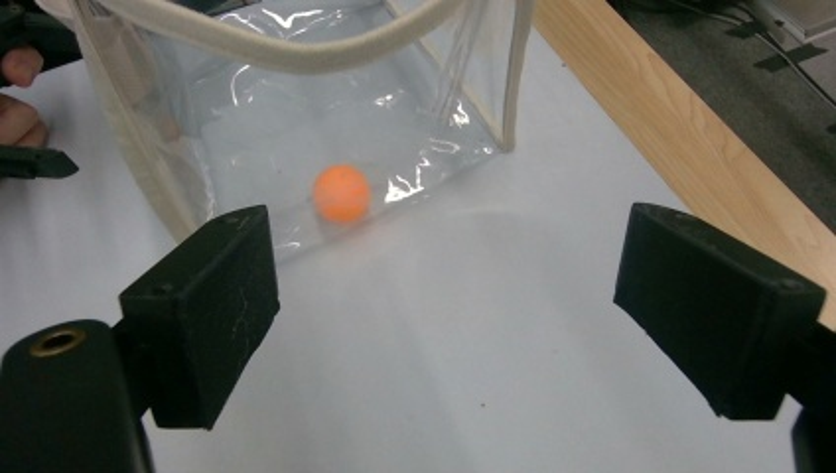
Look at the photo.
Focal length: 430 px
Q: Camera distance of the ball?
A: The ball lies at roughly 32.4 centimeters from the camera.
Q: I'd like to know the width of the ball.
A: Side to side, the width of the ball is about 4.2 centimeters.
